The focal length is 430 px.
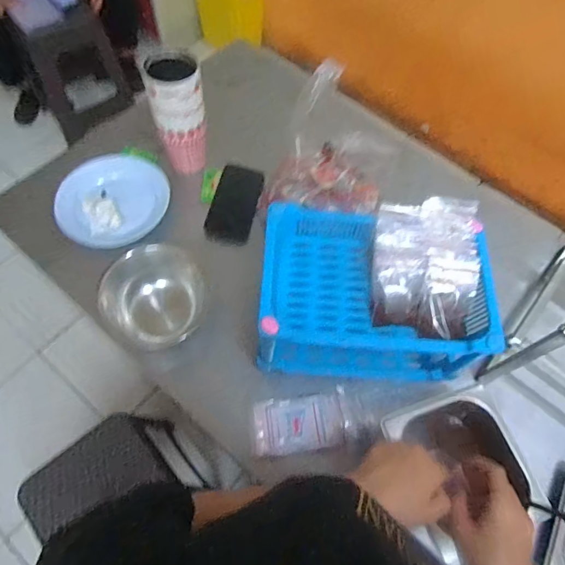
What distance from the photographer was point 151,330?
29.37 inches

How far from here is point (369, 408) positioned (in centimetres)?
68.7

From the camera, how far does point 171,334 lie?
0.753 m

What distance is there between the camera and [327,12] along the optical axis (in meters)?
2.138

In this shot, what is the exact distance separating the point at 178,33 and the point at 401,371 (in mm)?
2253

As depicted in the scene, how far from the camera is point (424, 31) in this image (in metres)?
2.036

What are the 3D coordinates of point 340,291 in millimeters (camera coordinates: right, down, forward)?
(83, 13, 621)

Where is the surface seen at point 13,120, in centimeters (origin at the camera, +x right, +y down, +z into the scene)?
(-125.7, -75.7, 202.2)

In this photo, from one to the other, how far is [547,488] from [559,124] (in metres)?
1.746

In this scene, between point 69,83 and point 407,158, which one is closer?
point 407,158

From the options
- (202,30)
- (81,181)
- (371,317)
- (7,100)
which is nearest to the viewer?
(371,317)

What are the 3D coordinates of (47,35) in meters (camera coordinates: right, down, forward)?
(-0.933, -0.981, 1.722)

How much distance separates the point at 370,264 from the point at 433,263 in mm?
86

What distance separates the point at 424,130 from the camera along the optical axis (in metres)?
2.152

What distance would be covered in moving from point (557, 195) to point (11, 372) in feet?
8.102

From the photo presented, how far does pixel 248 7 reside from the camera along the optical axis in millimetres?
2199

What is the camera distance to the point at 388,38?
215.1cm

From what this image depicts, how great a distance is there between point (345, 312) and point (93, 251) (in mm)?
452

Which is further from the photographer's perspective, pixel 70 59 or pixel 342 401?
pixel 70 59

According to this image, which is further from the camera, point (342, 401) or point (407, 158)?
point (407, 158)

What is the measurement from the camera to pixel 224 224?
31.76 inches

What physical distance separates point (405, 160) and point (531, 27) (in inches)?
44.16

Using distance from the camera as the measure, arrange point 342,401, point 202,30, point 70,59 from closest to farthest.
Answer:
point 342,401 → point 70,59 → point 202,30
